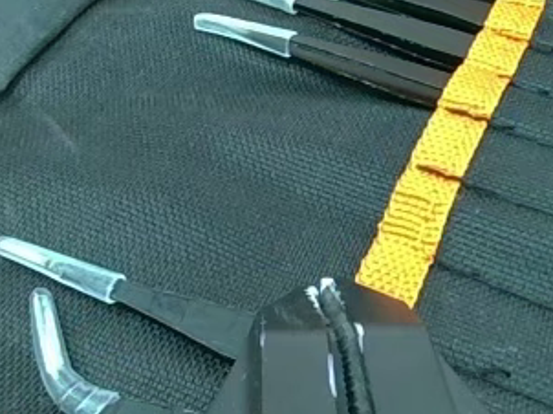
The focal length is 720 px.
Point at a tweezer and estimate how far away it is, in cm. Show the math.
Position in the image: (409, 81)
Endpoints: (194, 19), (442, 90)
Size in pixels = sqrt((442 - 194)**2 + (90 - 19)**2) = 258 px
True size ~ 5.5 cm
Depth = focal length * true size / size in pixels = 720 * 5.5 / 258 = 15.3 cm
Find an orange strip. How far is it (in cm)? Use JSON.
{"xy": [401, 255], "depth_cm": 11.5}
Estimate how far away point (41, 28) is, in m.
0.154
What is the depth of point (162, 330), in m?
0.109
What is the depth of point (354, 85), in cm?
14.4
